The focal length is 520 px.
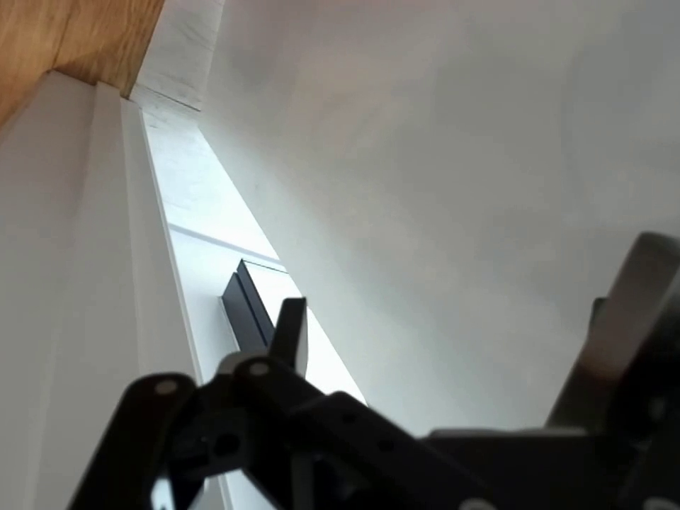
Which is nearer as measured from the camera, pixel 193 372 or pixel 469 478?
pixel 469 478

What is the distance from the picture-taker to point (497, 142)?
276 millimetres

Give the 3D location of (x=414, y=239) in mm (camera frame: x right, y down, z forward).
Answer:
(47, -10, 329)

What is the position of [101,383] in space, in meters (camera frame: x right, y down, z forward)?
(-0.112, 0.061, 0.246)

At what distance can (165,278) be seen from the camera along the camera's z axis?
1.176ft

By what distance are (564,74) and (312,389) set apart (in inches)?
8.31

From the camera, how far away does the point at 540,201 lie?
0.249 meters

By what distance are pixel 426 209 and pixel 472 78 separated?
80 millimetres

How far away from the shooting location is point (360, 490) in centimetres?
7.9

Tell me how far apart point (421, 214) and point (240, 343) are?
0.379 meters

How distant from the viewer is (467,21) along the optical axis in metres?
0.307

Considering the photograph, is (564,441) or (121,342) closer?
(564,441)

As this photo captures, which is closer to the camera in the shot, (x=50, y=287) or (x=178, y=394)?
(x=178, y=394)

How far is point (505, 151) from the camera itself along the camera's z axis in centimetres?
27.2

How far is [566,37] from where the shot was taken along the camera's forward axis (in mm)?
245

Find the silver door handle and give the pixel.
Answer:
(650, 305)

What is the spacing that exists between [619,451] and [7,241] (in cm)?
35.5

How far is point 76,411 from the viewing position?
0.226 metres
